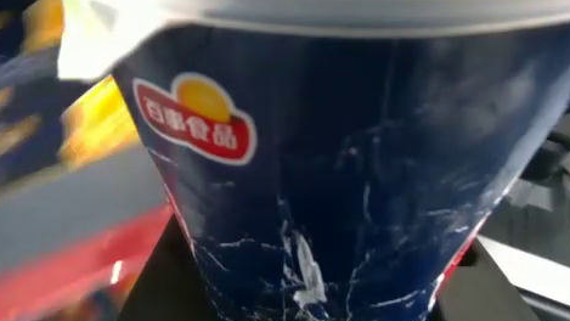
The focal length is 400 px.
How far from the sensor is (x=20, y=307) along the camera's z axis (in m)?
0.313

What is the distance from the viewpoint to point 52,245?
315mm

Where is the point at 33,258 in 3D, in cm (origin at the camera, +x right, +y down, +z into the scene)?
(-19.7, 7.7, 30.9)

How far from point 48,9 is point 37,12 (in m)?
0.012

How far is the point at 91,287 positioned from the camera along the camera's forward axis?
1.112ft

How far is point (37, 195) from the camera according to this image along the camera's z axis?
13.44 inches

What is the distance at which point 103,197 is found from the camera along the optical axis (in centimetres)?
34.6

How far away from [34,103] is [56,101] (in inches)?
0.63

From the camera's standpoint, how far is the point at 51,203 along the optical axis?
1.104ft

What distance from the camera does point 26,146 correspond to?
0.333 meters

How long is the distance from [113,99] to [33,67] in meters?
0.069

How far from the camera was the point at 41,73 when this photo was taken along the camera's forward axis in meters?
0.306

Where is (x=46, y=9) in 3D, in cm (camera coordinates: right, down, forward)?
(-26.3, -16.7, 43.7)

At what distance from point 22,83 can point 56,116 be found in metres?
0.039

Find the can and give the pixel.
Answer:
[373,184]
